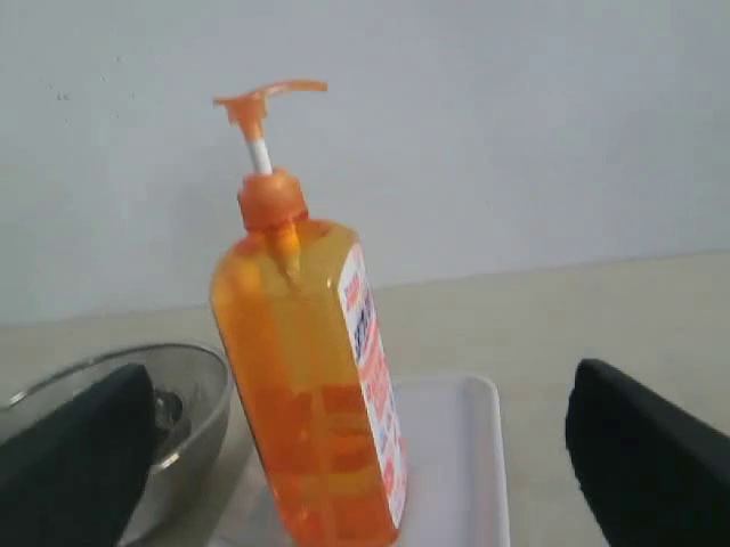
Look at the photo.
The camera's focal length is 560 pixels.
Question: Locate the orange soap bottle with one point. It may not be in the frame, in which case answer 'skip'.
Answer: (314, 365)

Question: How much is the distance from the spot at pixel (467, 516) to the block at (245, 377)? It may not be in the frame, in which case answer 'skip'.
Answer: skip

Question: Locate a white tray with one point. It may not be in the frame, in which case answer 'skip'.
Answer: (456, 457)

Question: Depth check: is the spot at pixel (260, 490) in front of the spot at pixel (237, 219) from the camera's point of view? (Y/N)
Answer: Y

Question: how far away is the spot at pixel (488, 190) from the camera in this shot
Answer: 65.6 centimeters

